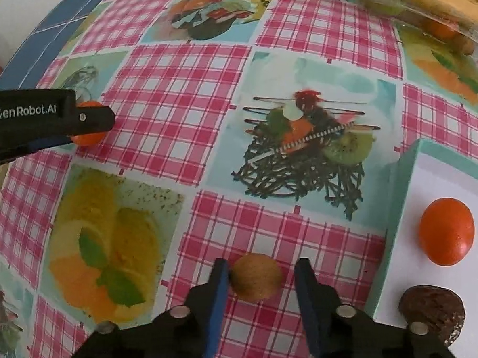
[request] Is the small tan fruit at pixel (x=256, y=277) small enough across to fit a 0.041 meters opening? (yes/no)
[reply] Yes
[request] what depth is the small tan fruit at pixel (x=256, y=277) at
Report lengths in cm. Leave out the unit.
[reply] 11.6
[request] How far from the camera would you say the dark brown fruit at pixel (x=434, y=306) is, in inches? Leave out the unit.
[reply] 3.9
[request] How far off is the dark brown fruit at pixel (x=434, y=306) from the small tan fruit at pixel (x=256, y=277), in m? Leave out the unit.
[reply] 0.098
